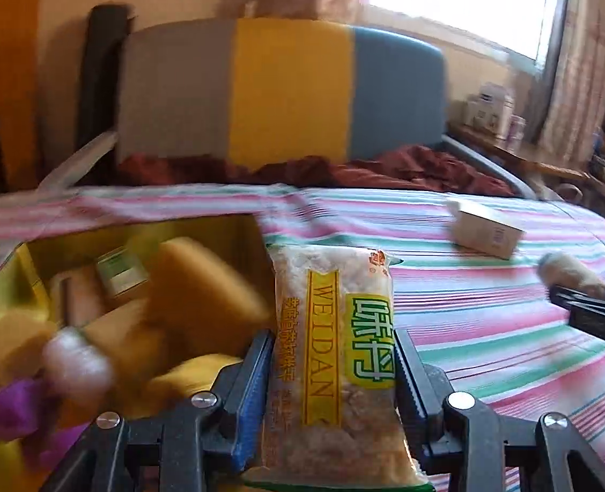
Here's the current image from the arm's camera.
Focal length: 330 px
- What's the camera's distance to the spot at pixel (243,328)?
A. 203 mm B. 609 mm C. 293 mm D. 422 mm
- A
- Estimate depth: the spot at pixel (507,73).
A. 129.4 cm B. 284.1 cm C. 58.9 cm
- A
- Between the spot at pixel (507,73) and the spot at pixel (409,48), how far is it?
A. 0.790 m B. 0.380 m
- A
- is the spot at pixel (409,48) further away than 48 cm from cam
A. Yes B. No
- A
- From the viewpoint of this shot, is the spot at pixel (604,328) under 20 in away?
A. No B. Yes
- B
